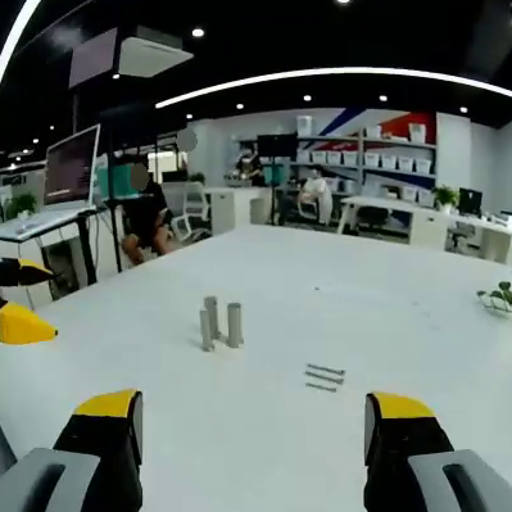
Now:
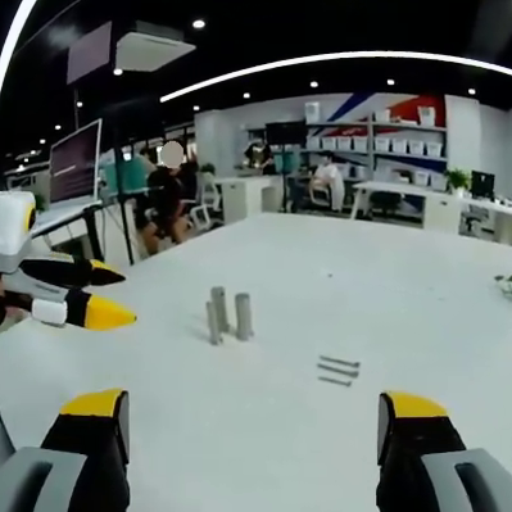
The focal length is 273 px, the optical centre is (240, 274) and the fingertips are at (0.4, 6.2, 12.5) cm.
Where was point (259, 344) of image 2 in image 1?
[249, 351]
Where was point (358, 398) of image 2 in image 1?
[343, 404]
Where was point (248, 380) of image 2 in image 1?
[239, 385]
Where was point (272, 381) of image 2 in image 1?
[262, 387]
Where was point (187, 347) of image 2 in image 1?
[181, 353]
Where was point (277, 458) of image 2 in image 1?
[269, 459]
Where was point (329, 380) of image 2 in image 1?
[316, 386]
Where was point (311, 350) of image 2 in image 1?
[299, 359]
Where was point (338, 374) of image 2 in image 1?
[324, 380]
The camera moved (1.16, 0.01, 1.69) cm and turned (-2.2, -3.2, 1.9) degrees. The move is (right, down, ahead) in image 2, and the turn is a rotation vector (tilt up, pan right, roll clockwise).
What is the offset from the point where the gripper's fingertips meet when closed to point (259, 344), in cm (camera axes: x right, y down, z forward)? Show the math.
Match in image 1: (249, 351)
Lens distortion: small
Without the rotation = (249, 351) rotated by (2.2, 3.2, -1.9) degrees = (267, 339)
Disparity in x = 267 - 259 = 8 px, too small to triangulate
Depth by eye ≈ 35.8 cm
Right of the camera ≈ 2.6 cm
Down from the camera ≈ 9.4 cm
Offset = (right, down, depth) - fingertips = (2.6, 9.4, 35.8) - (0.4, 6.2, 12.5) = (2.2, 3.2, 23.3) cm
If I closed now, would that point be between the fingertips? no
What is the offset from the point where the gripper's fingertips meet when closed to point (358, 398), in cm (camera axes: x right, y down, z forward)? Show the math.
Match in image 1: (343, 404)
Lens distortion: too large to triangulate
Depth by eye ≈ 25.0 cm
Right of the camera ≈ 12.6 cm
Down from the camera ≈ 13.2 cm
Offset = (right, down, depth) - fingertips = (12.6, 13.2, 25.0) - (0.4, 6.2, 12.5) = (12.2, 7.0, 12.5) cm
If I closed now, would that point be between the fingertips? no
